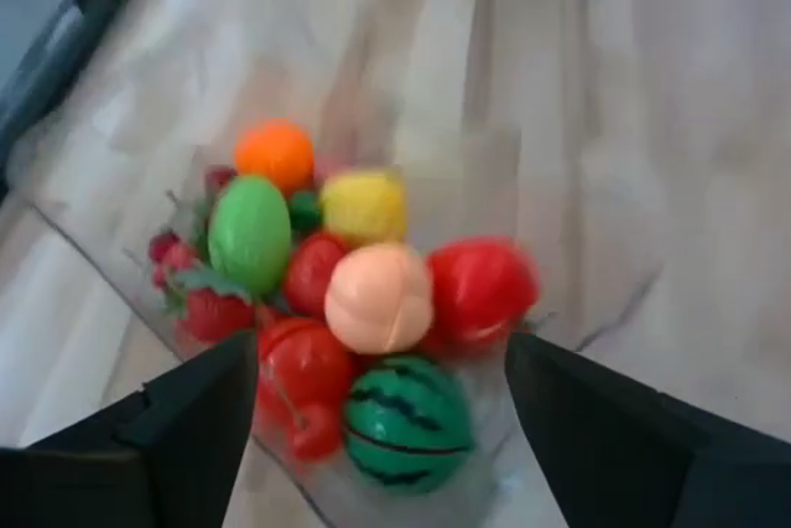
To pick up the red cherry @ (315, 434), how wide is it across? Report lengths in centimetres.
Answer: 2.4 centimeters.
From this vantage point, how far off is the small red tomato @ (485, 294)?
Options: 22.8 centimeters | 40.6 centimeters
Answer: 22.8 centimeters
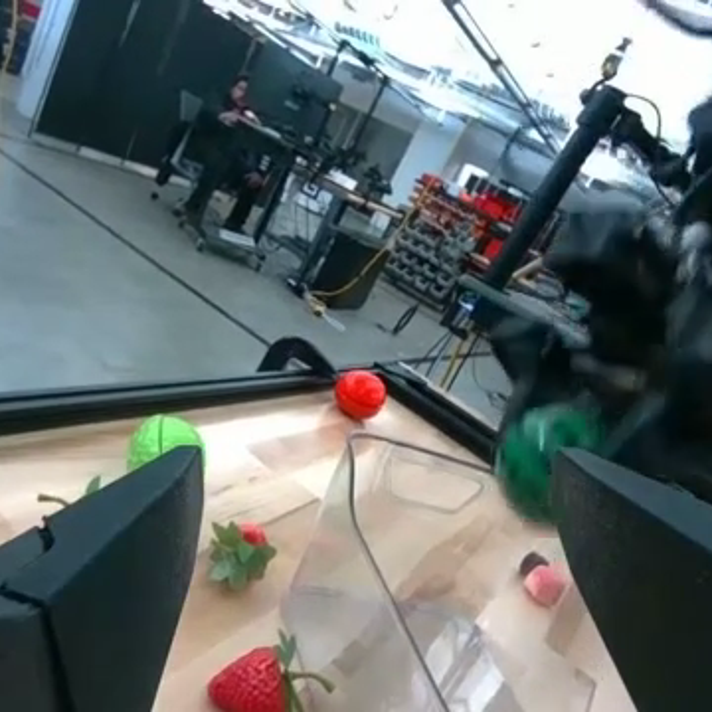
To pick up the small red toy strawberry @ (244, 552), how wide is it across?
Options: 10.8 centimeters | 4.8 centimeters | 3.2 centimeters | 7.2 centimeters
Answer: 3.2 centimeters
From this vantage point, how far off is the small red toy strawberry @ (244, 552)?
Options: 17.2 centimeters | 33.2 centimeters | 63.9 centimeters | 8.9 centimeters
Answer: 33.2 centimeters
